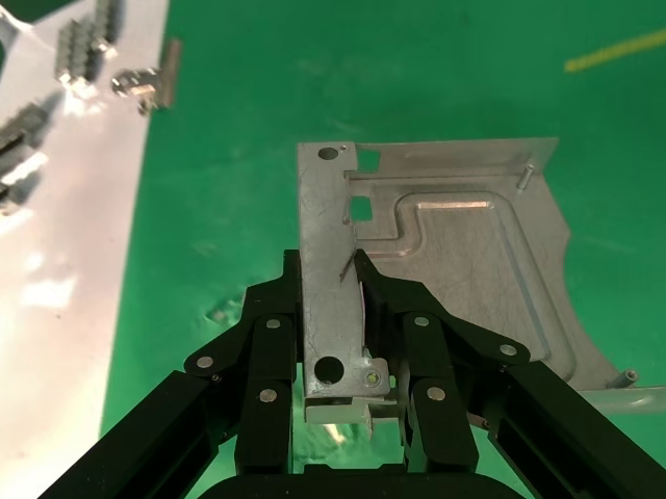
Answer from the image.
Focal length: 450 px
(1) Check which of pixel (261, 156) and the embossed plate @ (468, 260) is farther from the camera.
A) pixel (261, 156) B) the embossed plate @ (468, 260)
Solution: A) pixel (261, 156)
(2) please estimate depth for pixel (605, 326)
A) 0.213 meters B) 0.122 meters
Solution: A) 0.213 meters
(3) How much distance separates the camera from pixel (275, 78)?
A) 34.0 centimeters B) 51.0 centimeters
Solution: A) 34.0 centimeters
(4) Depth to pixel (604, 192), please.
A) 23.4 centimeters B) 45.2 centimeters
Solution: A) 23.4 centimeters
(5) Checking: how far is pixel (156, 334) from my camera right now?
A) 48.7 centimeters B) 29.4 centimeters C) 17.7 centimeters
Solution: B) 29.4 centimeters
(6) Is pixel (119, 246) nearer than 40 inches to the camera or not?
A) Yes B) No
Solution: A) Yes
